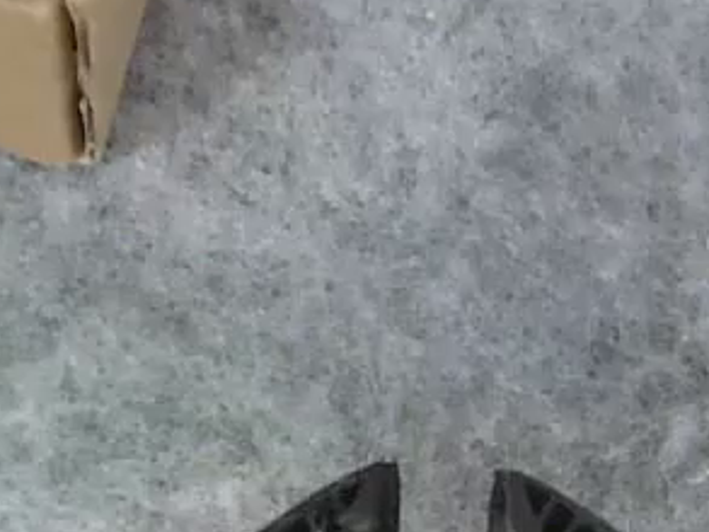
Is the spot at pixel [591, 269] at a shallower depth than the spot at pixel [83, 83]? (Y/N)
Answer: N
Work out how far the spot at pixel [214, 30] is from the camera's viewpoint. (Unit: cm)
Answer: Maybe 16.2 centimeters.
Guess how far the spot at pixel [485, 286] is from the lens. (Unit: cm)
Answer: Maybe 15.9 centimeters.
how far away is the spot at pixel [584, 489] from the camera in this shot
(Unit: cm)
Answer: I'd estimate 15.5 centimeters.
Quick one: depth of the spot at pixel [427, 170]? (Unit: cm)
Answer: Estimated at 16.2 centimeters.
Estimate the distance between the camera and the spot at pixel [499, 426]. (Unit: cm)
Answer: I'd say 15.5 centimeters.
